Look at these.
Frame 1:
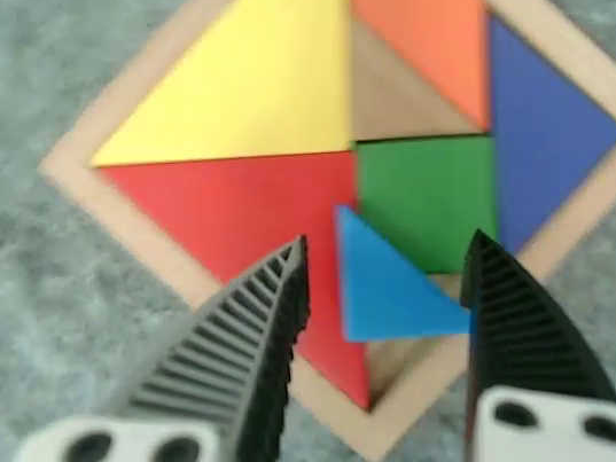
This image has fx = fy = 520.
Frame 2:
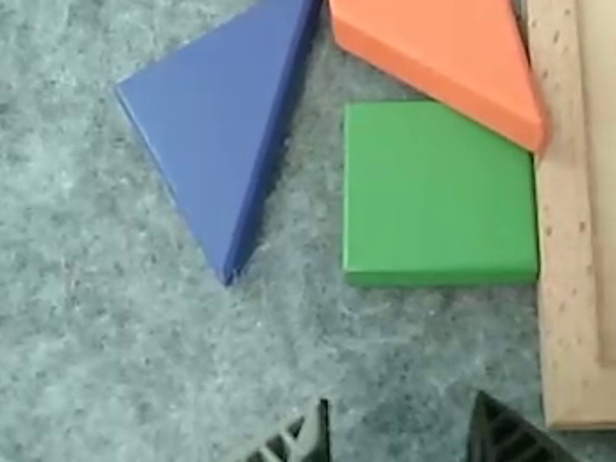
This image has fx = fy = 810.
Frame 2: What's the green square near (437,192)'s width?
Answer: 0.034 metres
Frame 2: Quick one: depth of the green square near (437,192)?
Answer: 0.145 metres
